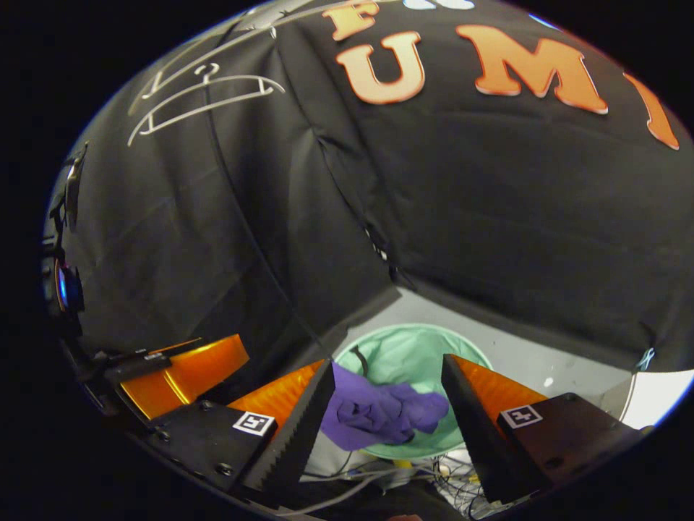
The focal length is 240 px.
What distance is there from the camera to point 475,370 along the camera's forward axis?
10.6cm

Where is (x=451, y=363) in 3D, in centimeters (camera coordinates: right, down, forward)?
(6.3, 7.4, 12.2)

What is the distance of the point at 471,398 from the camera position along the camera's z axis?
8.1 centimetres

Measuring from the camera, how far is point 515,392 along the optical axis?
0.241 feet

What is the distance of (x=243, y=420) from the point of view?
0.066 metres

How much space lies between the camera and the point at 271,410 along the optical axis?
0.083 meters

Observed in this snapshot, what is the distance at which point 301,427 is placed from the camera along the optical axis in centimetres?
7.7

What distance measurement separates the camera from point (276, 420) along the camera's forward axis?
0.247 ft

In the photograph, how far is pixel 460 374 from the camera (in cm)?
10.6

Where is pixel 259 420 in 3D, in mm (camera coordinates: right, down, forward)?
(-38, 70, 67)

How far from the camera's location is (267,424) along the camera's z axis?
2.58 inches

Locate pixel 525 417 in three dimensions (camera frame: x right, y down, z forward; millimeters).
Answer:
(65, 69, 49)
